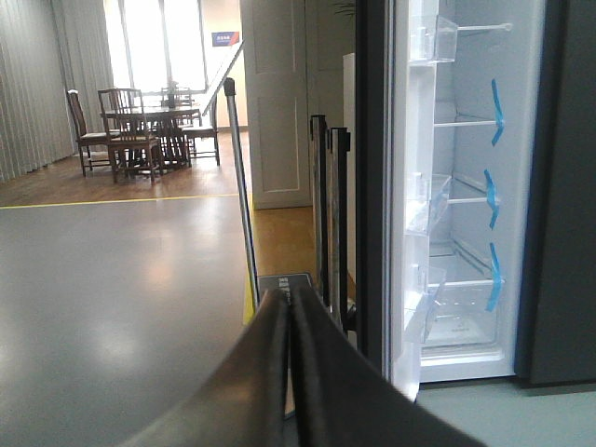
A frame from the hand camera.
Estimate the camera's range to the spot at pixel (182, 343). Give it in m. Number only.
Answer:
1.75
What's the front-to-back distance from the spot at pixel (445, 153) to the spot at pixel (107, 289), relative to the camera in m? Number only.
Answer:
0.80
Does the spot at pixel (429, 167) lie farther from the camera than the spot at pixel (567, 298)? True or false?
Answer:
False
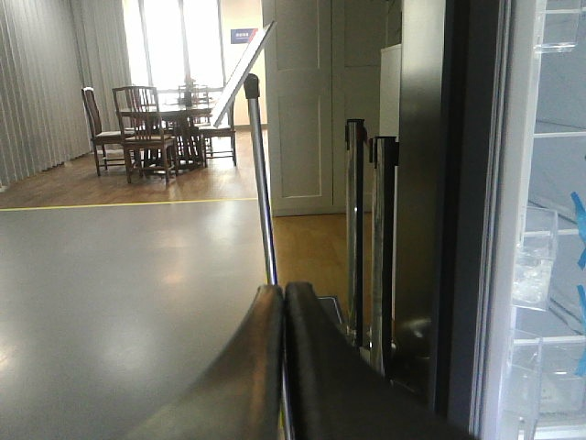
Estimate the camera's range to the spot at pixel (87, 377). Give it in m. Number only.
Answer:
1.66
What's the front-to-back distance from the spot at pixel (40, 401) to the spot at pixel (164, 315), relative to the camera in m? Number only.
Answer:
0.53
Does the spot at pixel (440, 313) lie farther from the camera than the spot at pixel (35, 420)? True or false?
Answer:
False
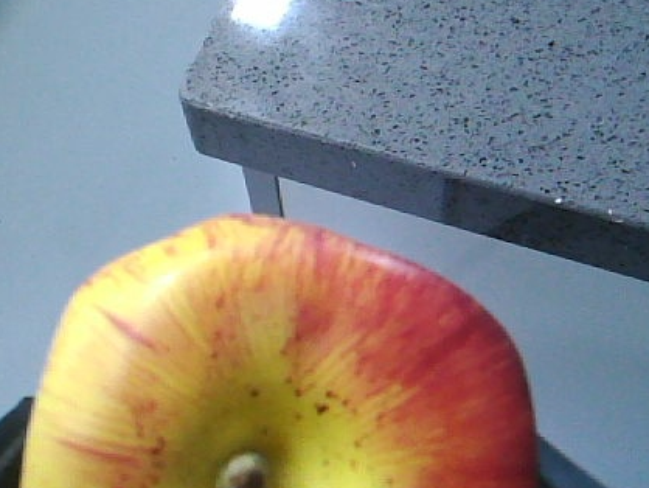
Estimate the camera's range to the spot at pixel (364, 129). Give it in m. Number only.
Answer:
0.32
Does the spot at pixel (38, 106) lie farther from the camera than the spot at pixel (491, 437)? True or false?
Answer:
True
